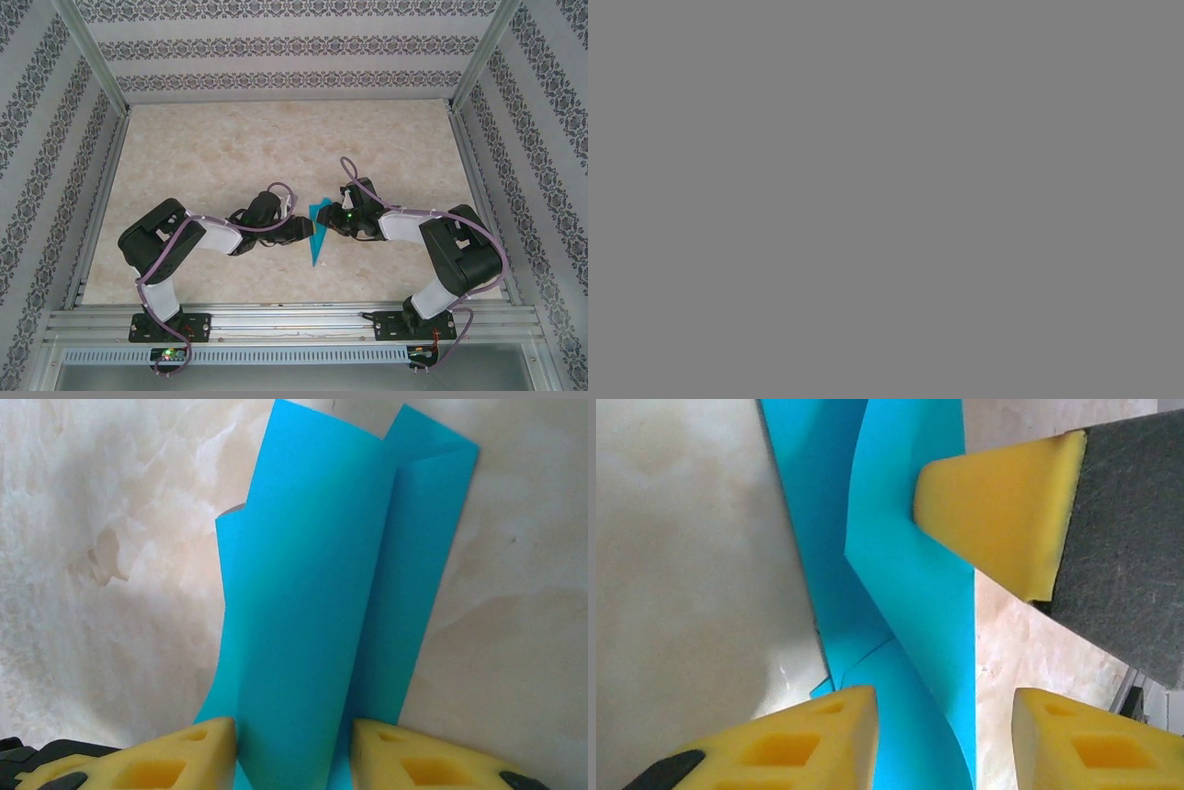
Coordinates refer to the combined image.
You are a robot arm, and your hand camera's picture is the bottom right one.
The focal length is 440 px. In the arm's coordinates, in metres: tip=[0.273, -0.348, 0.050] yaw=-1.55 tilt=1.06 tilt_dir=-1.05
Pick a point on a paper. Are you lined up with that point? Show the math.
Paper: pixel (916, 414)
Going straight down, the gripper lands at: (835, 680)
Gap right in the image ≈ 0.016 m
Gap up in the image ≈ 0.071 m
Image right, in the arm's axes = (cos(yaw), sin(yaw)) = (cos(-1.55), sin(-1.55)) = (0.021, -1.000)
Image up, in the arm's axes = (-sin(yaw), cos(yaw)) = (1.000, 0.021)
Move = gap right × image right + gap up × image up = 0.016 × (0.021, -1.000) + 0.071 × (1.000, 0.021) = (0.071, -0.015) m
Goal = tip + move = (0.273, -0.348) + (0.071, -0.015) = (0.344, -0.363) m
Distance to move = √(0.071² + (-0.015)²) = 0.073 m
Lined up (within 0.02 m)? 0.073 ≥ 0.02, so no
